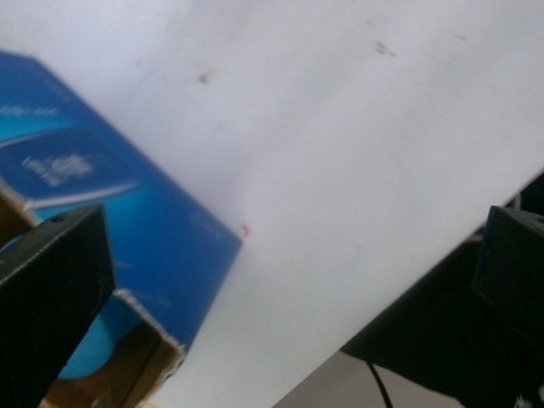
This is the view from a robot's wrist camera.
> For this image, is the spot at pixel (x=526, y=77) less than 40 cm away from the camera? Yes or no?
yes
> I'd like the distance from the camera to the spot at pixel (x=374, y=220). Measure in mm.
323 mm
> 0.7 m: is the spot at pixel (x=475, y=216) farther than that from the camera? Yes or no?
no
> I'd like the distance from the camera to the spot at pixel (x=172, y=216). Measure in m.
0.275 m
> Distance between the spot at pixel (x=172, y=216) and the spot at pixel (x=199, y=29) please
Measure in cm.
15.4 cm
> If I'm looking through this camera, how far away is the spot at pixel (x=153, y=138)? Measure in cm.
32.1 cm
